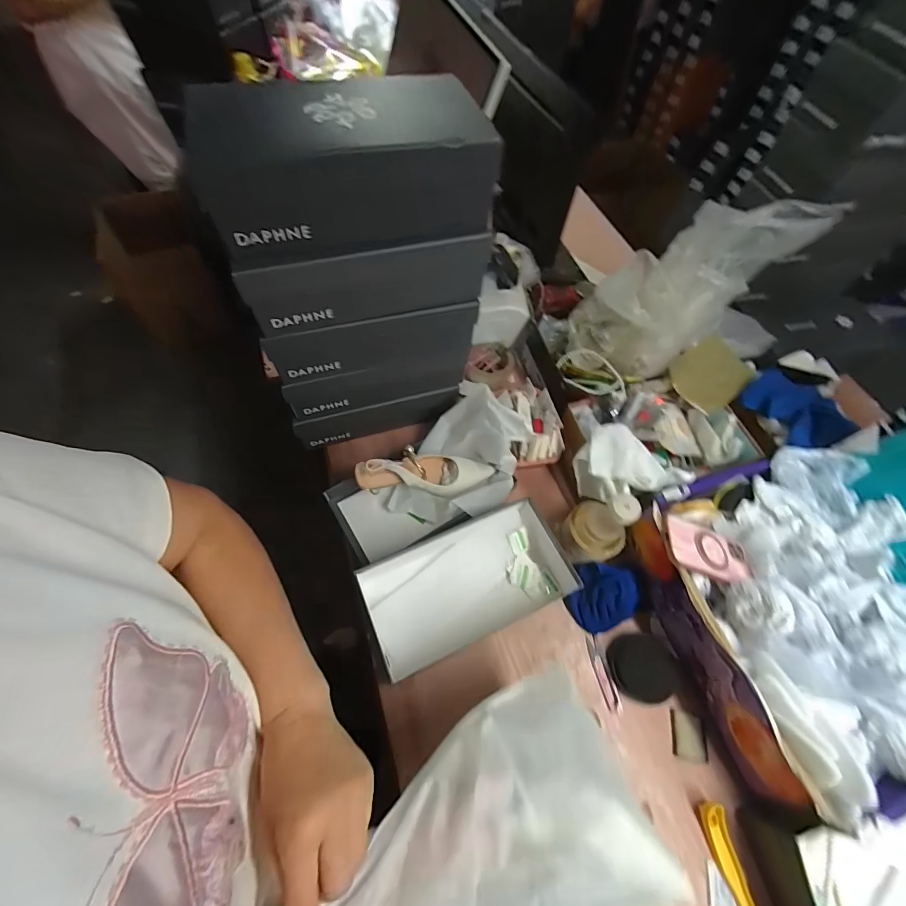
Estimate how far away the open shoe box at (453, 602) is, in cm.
62.3
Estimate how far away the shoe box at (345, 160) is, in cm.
43.4
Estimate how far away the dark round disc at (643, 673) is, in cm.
58.2
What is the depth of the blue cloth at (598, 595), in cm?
61.7
